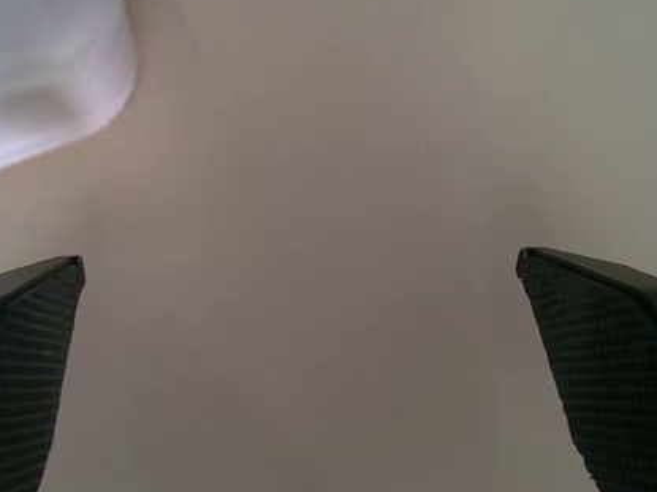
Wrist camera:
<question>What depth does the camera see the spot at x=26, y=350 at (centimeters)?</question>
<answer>7.4 cm.</answer>
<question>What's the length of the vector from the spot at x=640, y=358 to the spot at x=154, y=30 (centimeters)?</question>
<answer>10.7 cm.</answer>
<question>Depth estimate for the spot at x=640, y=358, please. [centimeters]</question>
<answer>7.6 cm.</answer>
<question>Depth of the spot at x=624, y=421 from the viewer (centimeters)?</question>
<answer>7.9 cm.</answer>
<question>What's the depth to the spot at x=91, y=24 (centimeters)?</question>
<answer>9.6 cm.</answer>
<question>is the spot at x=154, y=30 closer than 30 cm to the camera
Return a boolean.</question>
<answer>True</answer>
